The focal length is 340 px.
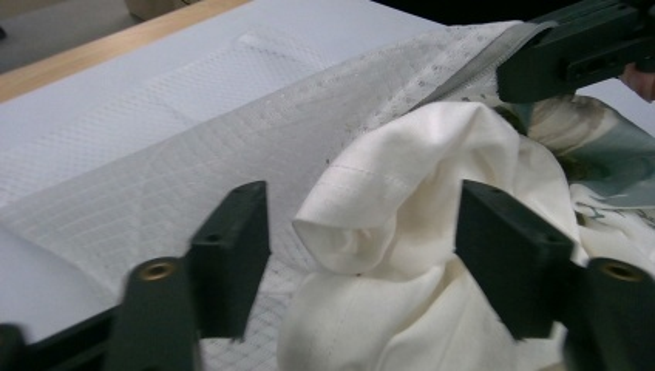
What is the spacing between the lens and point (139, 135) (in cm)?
25.9

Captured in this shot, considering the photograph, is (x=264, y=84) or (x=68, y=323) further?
(x=264, y=84)

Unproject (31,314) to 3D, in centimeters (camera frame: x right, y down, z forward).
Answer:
(-15.2, 6.6, 17.1)

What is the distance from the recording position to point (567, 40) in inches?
5.25

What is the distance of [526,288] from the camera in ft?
0.220

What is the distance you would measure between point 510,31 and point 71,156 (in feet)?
0.935

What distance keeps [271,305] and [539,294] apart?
0.139m

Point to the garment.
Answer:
(402, 178)

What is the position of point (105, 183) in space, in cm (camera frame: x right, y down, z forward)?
(-15.2, -0.2, 22.8)

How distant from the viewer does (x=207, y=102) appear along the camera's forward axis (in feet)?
0.937

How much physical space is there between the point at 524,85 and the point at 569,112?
0.038 m

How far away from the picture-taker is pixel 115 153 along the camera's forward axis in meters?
0.246

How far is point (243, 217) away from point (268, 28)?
0.350 metres

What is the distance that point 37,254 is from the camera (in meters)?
0.193

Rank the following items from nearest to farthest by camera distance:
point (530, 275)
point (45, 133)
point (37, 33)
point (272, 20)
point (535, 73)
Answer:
1. point (530, 275)
2. point (535, 73)
3. point (45, 133)
4. point (272, 20)
5. point (37, 33)

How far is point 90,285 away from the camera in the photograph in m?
0.181

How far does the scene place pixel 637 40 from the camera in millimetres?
133

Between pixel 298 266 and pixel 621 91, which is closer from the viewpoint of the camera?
pixel 298 266
